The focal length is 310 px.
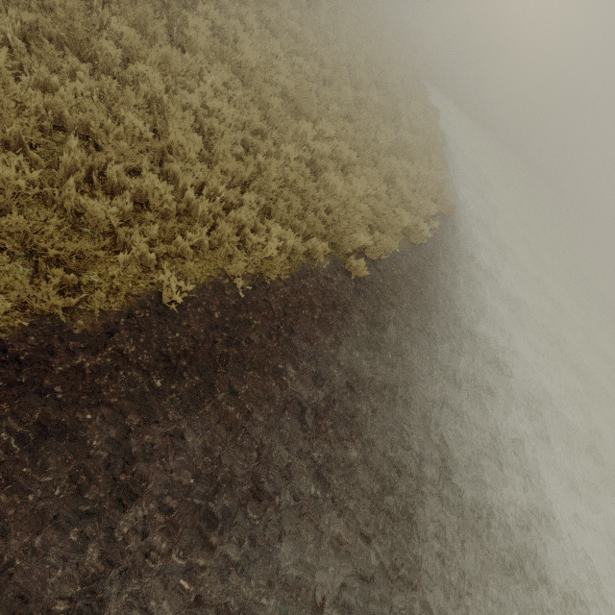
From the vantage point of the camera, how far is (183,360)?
12.9 feet

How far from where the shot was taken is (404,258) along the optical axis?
898cm

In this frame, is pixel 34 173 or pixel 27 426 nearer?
pixel 27 426

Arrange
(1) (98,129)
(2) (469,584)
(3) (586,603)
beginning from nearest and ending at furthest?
(1) (98,129) → (2) (469,584) → (3) (586,603)

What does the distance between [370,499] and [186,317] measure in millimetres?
3798

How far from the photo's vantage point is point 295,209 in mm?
6094

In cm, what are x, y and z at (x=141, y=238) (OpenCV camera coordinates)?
(-220, -91, 407)

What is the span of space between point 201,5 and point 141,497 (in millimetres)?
10604

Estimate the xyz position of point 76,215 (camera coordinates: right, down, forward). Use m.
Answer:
(-3.01, -1.19, 4.00)

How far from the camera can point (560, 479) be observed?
843 cm

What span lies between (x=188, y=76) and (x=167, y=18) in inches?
61.9

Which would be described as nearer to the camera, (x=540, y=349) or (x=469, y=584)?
(x=469, y=584)

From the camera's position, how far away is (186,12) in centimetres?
775

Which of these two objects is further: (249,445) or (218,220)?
(218,220)

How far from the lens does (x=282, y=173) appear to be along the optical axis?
6.69 m

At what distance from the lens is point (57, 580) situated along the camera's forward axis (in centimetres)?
254

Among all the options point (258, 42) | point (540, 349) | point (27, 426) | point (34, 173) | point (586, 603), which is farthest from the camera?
point (540, 349)

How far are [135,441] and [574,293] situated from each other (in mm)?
29716

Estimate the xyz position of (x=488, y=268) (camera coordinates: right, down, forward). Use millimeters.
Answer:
(7948, -1708, 13492)

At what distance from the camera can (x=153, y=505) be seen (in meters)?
3.12

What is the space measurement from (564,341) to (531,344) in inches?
197
